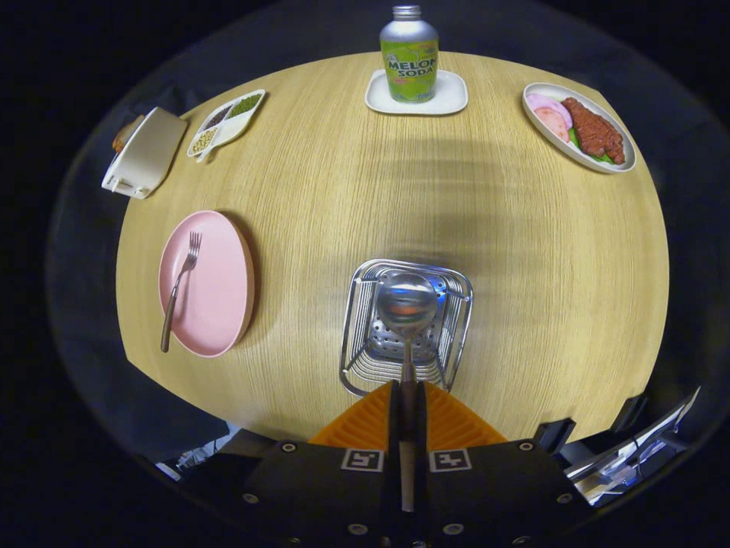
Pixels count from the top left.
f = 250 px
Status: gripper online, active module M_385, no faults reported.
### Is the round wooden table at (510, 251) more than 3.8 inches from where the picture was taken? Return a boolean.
true

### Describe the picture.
A gripper holds a spoon over a metal wire basket on a wooden table set with a pink plate and fork, a toaster, a divided dish, a melon soda bottle and a plate of food.

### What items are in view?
Pink plate, fork, toaster, divided dish, melon soda bottle, white dish, plate of food, wire basket, spoon, gripper, table.

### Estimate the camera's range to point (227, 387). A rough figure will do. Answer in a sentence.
The depth is 12 inches.

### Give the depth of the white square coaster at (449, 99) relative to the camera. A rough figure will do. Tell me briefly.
Somewhere near 9 inches.

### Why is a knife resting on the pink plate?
It's a fork, not a knife, that is resting on the pink plate.

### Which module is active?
M_385

